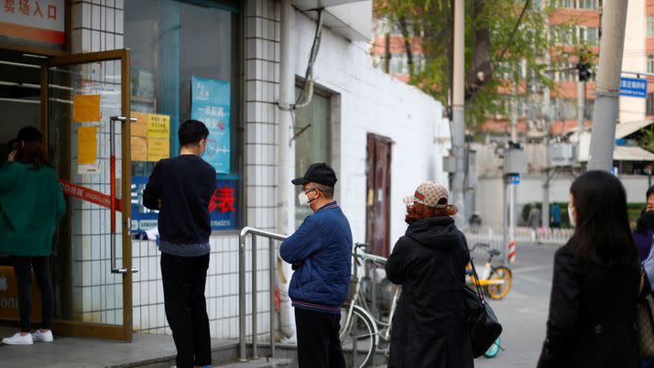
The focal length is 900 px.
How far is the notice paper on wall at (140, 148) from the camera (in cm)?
859.4
